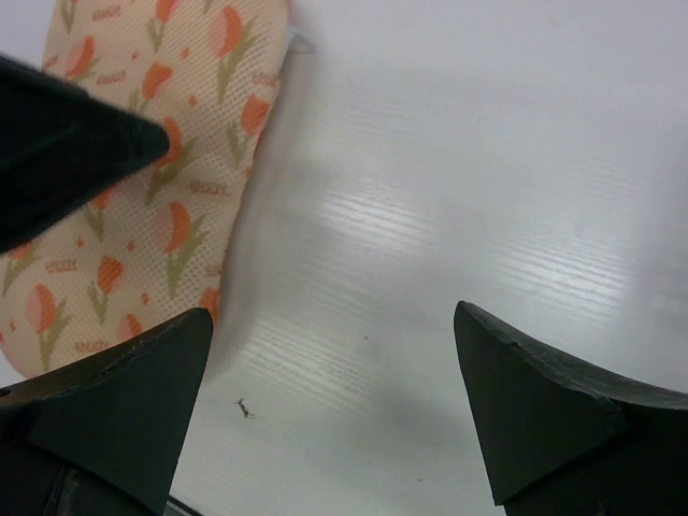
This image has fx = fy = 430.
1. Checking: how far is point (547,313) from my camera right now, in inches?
9.1
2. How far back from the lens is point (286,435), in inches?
10.2
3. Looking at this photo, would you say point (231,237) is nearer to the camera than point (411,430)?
nope
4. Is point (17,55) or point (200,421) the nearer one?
point (200,421)
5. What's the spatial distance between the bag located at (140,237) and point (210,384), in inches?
4.1
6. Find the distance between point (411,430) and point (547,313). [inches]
4.0
